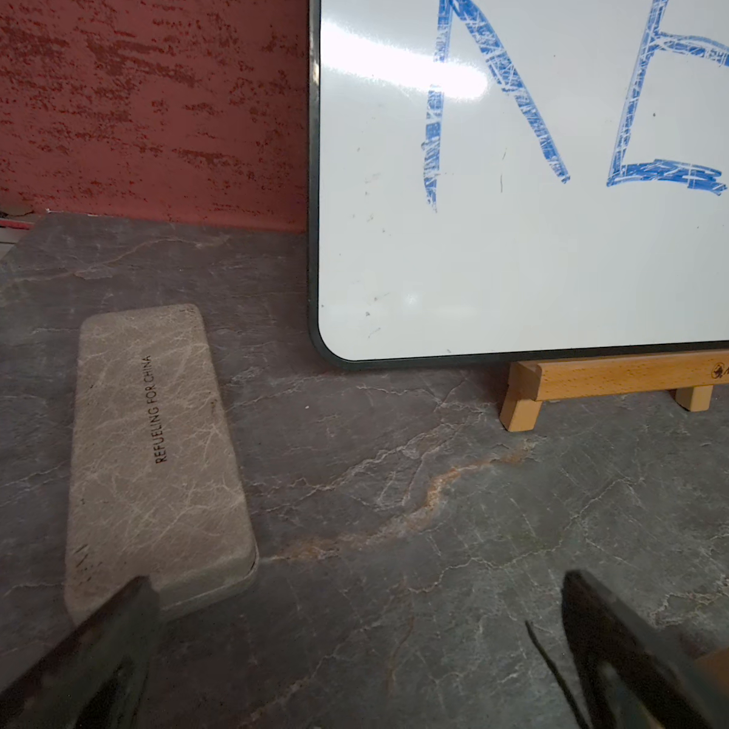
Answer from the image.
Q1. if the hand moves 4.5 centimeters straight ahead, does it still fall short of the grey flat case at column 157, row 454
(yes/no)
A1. yes

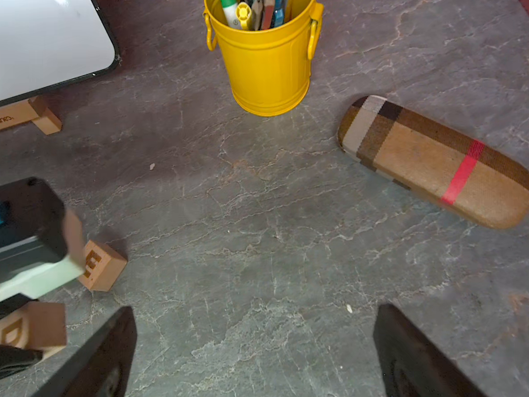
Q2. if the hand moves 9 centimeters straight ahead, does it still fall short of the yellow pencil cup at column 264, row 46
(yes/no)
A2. yes

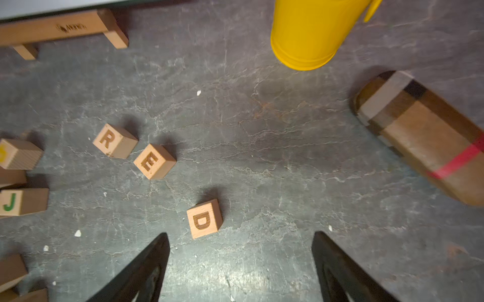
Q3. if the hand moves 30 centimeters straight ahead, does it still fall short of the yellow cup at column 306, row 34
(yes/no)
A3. no

